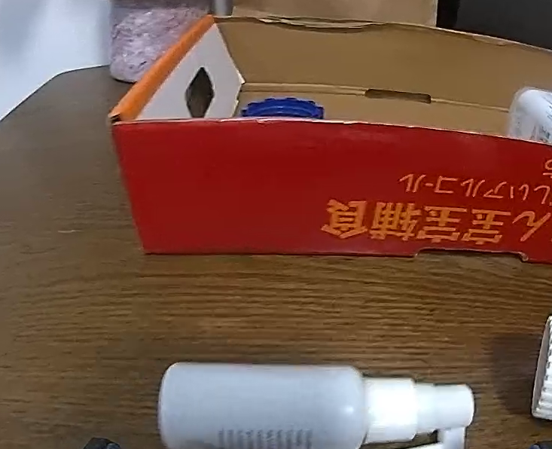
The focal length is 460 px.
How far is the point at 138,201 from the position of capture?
0.198 m

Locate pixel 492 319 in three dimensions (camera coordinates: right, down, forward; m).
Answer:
(0.093, 0.039, 0.182)

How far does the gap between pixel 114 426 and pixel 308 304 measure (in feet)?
0.301

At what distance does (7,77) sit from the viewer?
20.97 inches

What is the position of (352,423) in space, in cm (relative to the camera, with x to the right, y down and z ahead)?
(2.1, 5.6, 12.2)

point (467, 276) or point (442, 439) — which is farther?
point (467, 276)

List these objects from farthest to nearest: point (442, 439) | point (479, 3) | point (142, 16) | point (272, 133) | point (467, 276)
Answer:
1. point (142, 16)
2. point (479, 3)
3. point (467, 276)
4. point (272, 133)
5. point (442, 439)

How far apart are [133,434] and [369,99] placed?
32.4 cm

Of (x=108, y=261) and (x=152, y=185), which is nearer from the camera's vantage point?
(x=152, y=185)

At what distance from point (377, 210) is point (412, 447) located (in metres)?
0.099

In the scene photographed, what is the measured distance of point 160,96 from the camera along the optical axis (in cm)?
22.2

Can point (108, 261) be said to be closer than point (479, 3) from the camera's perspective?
Yes

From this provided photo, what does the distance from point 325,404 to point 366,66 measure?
0.319 m

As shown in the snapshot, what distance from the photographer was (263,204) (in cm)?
19.6

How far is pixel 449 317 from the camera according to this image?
18.3 centimetres

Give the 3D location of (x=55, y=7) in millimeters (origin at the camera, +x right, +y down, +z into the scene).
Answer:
(-272, -276, 481)

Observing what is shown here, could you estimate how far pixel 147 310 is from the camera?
0.190m

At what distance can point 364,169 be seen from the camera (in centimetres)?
18.3

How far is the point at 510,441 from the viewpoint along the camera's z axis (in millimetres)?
134

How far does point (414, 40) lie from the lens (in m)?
0.357

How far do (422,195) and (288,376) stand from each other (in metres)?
0.099

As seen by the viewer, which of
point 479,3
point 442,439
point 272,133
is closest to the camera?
point 442,439

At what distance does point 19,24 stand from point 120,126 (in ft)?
1.545
